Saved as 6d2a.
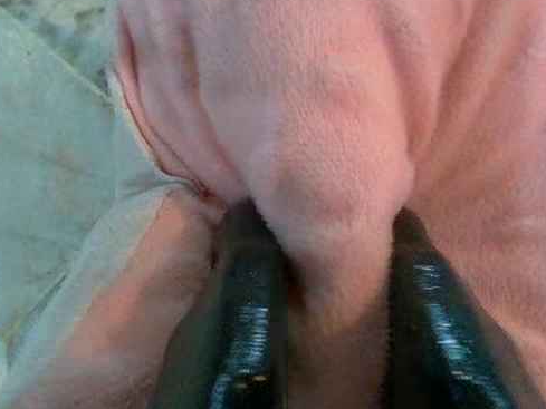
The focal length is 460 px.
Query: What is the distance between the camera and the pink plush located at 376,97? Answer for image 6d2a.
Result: About 7.0 cm
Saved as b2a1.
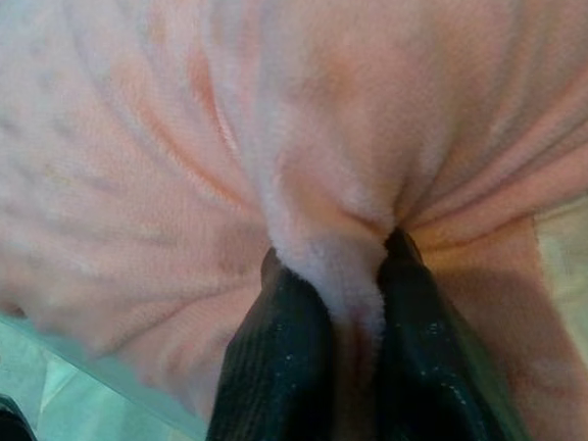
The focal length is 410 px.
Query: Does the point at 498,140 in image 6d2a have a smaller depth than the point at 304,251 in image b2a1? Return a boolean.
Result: False
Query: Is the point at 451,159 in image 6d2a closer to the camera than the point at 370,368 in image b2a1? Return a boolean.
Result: False
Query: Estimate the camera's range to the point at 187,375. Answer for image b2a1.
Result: About 11.4 cm
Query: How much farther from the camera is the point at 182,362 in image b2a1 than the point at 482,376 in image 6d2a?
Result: 5.7 cm
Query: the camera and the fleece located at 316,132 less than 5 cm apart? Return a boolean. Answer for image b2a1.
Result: False
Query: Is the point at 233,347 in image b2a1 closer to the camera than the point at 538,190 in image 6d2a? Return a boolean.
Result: True
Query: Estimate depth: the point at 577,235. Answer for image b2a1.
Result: About 9.2 cm
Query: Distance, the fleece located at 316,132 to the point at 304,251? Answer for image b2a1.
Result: About 1.9 cm
